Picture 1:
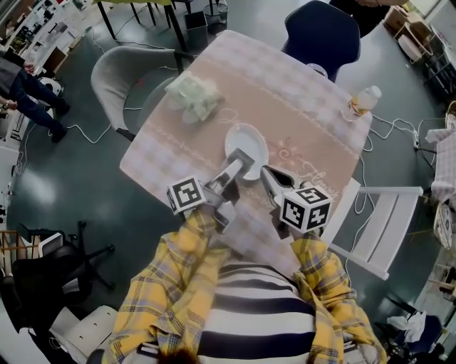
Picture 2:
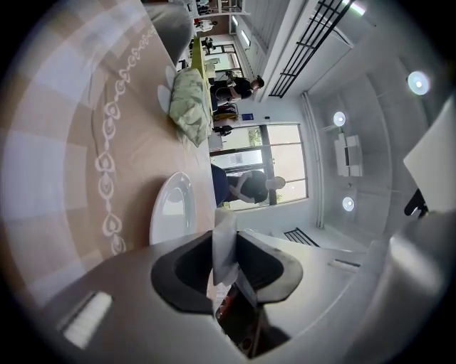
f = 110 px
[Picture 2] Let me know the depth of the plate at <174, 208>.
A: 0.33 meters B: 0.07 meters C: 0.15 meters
C
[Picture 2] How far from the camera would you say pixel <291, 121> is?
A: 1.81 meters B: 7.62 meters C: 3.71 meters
C
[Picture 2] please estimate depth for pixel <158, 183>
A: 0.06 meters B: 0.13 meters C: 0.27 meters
B
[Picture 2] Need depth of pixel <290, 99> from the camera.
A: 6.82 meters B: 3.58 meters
B
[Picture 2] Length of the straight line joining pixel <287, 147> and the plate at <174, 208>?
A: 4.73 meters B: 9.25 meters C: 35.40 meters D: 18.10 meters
A
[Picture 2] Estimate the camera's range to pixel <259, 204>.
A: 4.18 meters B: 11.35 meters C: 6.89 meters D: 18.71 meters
A
